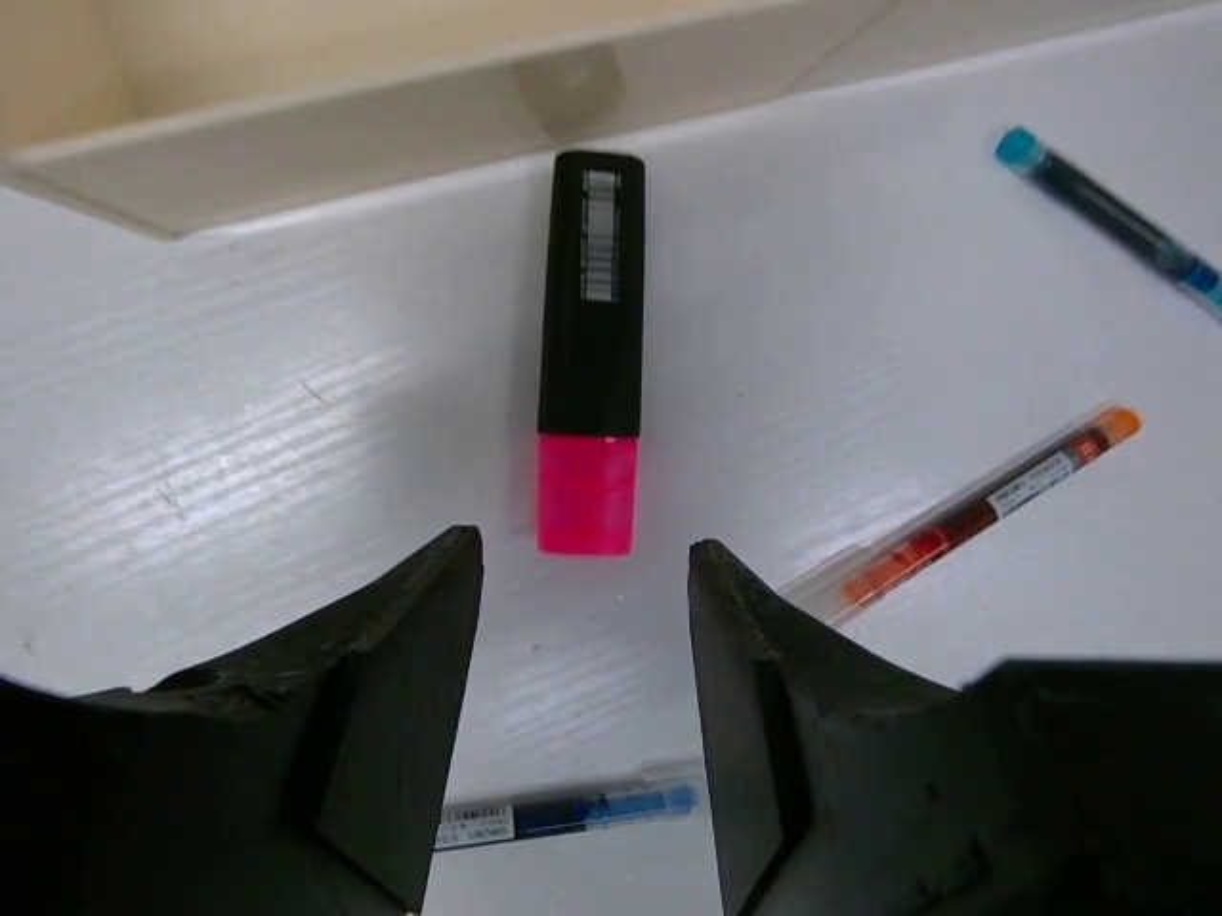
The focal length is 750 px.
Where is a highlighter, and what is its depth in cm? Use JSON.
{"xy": [596, 237], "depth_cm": 19.1}
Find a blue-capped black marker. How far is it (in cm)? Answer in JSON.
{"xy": [1020, 147], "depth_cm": 21.9}
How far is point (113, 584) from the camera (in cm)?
19.0
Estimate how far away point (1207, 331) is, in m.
0.246
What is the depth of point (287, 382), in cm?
19.2
